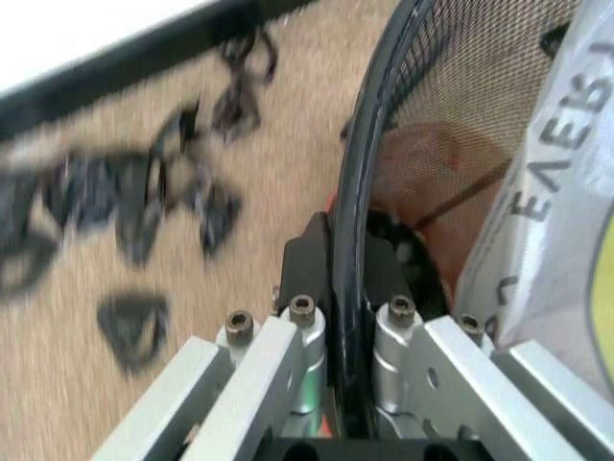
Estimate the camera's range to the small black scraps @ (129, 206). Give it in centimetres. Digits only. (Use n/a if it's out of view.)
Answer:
33.2
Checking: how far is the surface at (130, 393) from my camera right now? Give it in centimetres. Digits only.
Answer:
30.7
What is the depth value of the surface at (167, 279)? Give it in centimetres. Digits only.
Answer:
32.8
